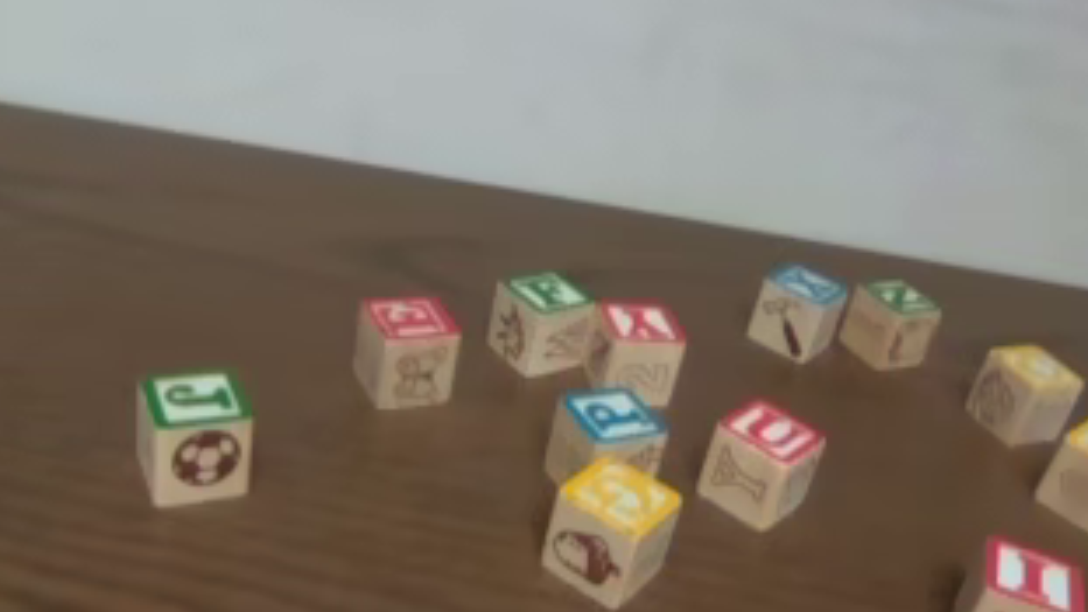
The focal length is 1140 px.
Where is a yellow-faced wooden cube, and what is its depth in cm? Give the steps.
Pixel: (1026, 386)
Opposite edges: (1001, 440), (1045, 352)
Size in the image = sqrt((1045 - 1001)^2 + (440 - 352)^2) = 98 px
True size ≈ 4.1 cm
Depth = focal length * true size / size in the image = 1140 * 4.1 / 98 = 47.7 cm
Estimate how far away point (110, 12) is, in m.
0.58
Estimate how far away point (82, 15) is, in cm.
57.8
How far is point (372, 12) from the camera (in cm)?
57.6
